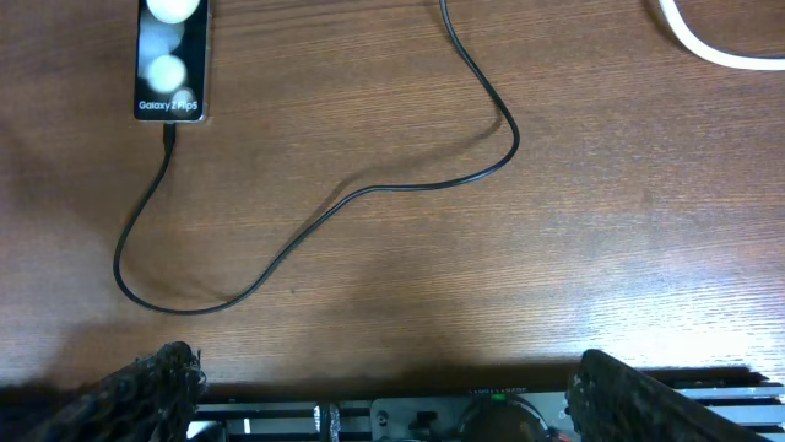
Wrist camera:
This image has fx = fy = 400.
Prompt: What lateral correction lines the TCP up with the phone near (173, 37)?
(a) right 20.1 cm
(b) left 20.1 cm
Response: b

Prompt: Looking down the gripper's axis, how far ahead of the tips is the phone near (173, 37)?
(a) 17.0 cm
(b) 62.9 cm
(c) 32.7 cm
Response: c

